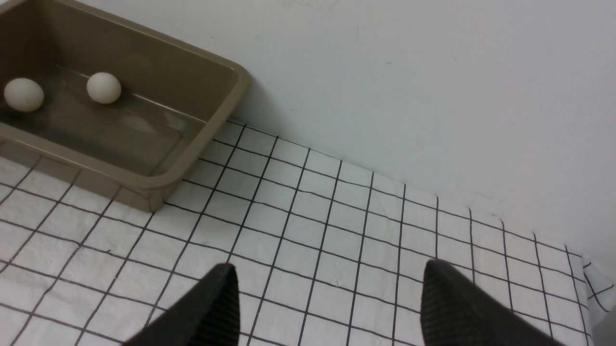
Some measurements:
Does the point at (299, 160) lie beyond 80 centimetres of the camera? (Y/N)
N
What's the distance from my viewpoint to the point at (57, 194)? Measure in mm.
478 millimetres
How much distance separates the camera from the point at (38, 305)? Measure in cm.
40.0 centimetres
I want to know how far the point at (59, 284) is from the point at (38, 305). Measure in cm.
2.5 centimetres
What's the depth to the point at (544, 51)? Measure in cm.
45.1 centimetres
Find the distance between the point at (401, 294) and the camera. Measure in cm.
50.2 centimetres
